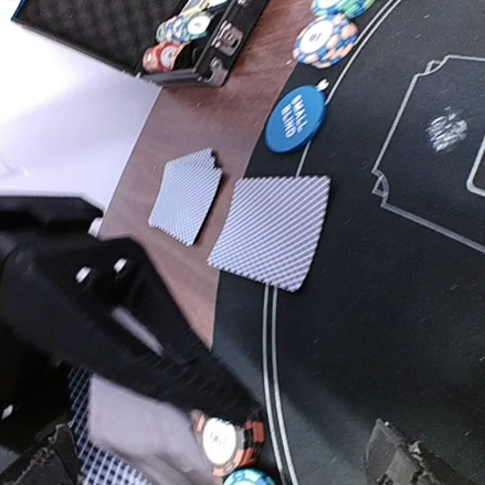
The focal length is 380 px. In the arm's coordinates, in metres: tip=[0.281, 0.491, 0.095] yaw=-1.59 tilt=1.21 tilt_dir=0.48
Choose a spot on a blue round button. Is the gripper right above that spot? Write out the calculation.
Blue round button: at (295, 122)
Spot straight below the gripper: (224, 452)
Error right in the image ~ -0.002 m
Error up in the image ~ 0.183 m
Image right, in the arm's axes = (cos(yaw), sin(yaw)) = (cos(-1.59), sin(-1.59)) = (-0.019, -1.000)
Image up, in the arm's axes = (-sin(yaw), cos(yaw)) = (1.000, -0.019)
Move = error right * image right + error up * image up = -0.002 * (-0.019, -1.000) + 0.183 * (1.000, -0.019) = (0.183, -0.001) m
Target = tip + move = (0.281, 0.491) + (0.183, -0.001) = (0.464, 0.490) m
Distance to move = sqrt(0.183**2 + (-0.001)**2) = 0.183 m
Lined up (within 0.02 m)? 0.183 >= 0.02, so no
